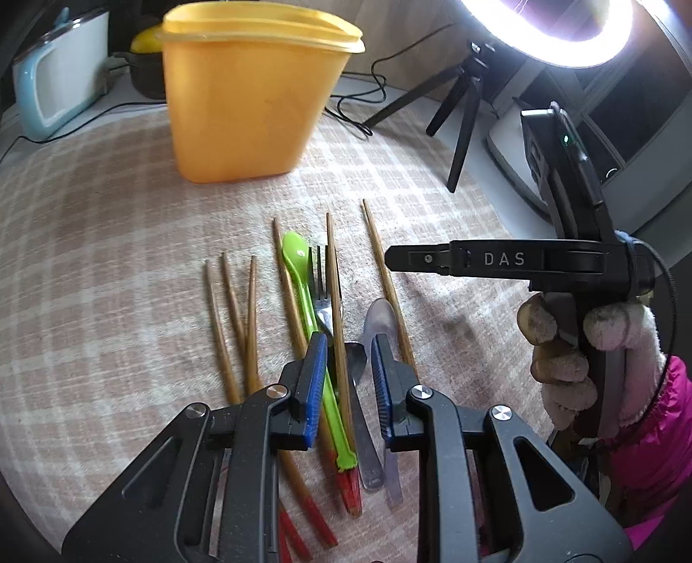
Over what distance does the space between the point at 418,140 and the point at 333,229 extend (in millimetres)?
251

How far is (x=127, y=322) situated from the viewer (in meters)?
0.128

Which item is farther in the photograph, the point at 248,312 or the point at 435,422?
the point at 248,312

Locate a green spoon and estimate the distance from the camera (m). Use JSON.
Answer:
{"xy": [299, 269], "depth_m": 0.186}

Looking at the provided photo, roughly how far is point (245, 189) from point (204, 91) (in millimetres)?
99

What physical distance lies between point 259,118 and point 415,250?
14.2 cm

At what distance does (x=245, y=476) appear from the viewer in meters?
0.042

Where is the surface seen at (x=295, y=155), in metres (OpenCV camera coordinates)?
(-0.046, -0.104, 0.215)

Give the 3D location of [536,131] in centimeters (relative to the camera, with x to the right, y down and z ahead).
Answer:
(10.4, -7.9, 10.3)

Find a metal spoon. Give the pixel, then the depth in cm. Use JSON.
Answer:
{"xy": [356, 359], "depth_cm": 17.6}

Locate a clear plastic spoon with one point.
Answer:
[379,316]

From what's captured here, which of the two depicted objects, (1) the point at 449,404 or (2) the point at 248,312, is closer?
(1) the point at 449,404

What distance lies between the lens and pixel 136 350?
12.4cm

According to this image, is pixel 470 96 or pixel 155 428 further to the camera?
pixel 470 96

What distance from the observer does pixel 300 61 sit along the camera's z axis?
123 mm

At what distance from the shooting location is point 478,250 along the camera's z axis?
0.114 meters

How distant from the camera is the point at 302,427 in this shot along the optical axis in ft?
0.211

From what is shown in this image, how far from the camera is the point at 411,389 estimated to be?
76 millimetres

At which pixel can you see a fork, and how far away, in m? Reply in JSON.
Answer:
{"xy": [322, 298], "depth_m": 0.188}

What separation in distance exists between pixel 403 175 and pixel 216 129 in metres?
0.220

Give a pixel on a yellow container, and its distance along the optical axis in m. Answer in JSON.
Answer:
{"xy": [254, 99], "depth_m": 0.139}

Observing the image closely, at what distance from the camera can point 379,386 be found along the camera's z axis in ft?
0.283
